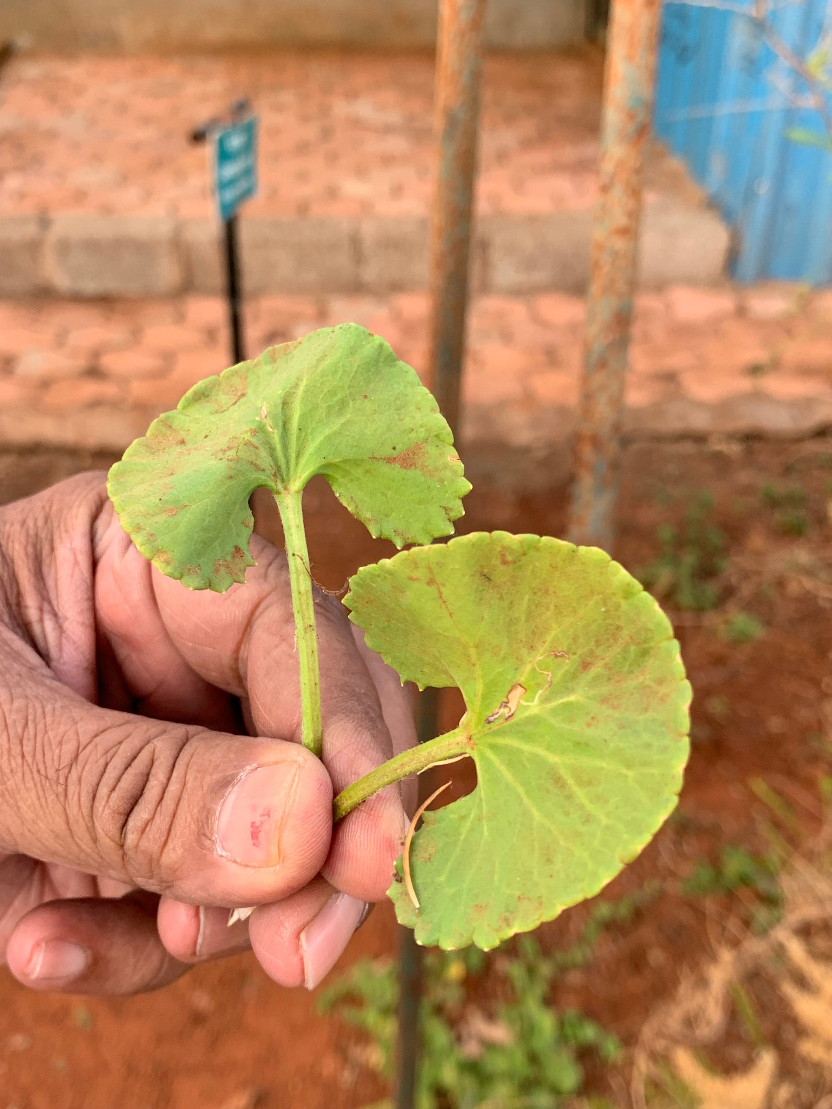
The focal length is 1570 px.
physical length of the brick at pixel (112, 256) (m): 0.309
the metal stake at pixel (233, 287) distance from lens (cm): 219.3
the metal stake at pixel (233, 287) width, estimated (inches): 0.7
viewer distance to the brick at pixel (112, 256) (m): 3.637
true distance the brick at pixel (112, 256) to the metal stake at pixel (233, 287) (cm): 154.5
